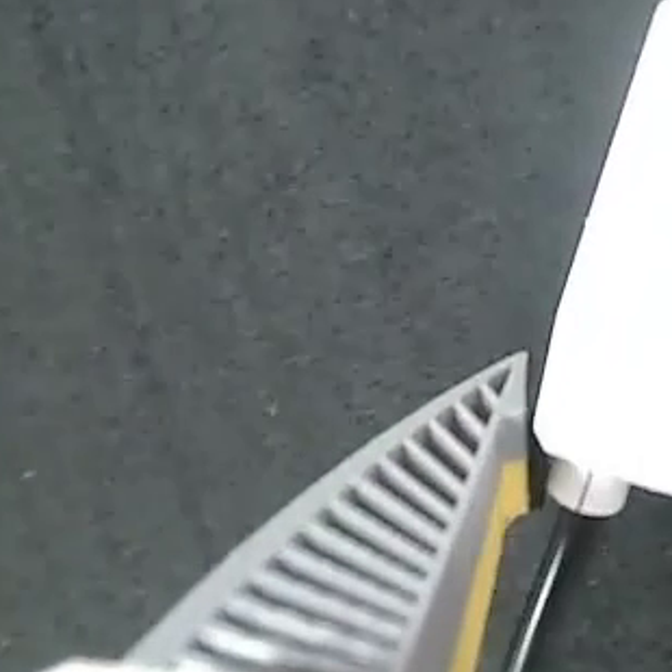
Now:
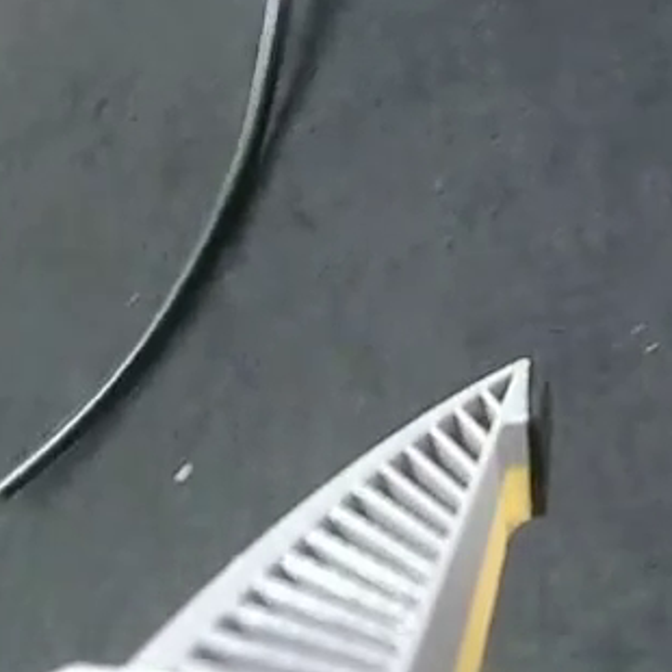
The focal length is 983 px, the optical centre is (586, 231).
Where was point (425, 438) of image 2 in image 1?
on the gripper
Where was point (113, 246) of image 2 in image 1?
out of view
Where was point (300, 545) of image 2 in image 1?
on the gripper
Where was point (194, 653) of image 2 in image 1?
on the gripper
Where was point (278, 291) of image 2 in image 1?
out of view
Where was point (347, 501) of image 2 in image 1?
on the gripper
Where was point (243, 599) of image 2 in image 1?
on the gripper
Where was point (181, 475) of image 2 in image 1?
out of view
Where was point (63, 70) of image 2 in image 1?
out of view
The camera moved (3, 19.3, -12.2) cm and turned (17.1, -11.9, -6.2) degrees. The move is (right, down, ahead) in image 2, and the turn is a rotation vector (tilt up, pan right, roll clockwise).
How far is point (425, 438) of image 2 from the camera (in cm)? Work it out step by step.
Same point in image 1: it moves with the camera, so can't triangulate
Depth ≈ 11.1 cm
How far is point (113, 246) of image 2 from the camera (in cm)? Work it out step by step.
Same point in image 1: out of view, so can't triangulate
Depth ≈ 22.1 cm
